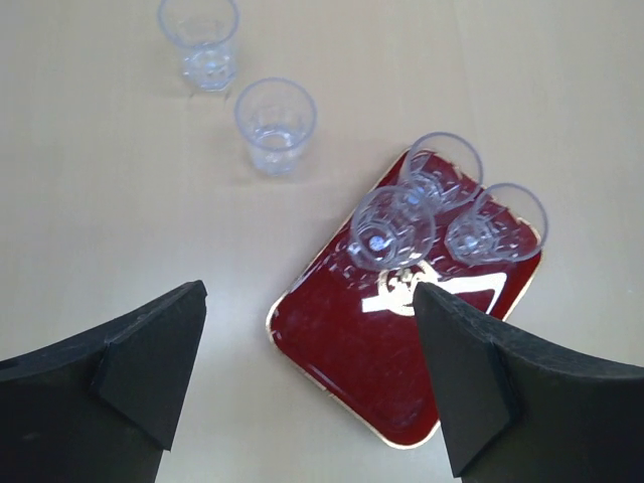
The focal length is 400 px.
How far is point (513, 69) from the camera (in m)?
0.428
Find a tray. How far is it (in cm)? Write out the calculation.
Location: (343, 322)
Edges: (334, 398), (455, 210)
Size in the image = √((455 − 334)² + (398 − 210)²) = 224 px
True size ≈ 19.9 cm
Distance = focal length × true size / size in the image = 400 × 19.9 / 224 = 35.5 cm
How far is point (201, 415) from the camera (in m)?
0.316
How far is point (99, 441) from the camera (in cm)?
8.1
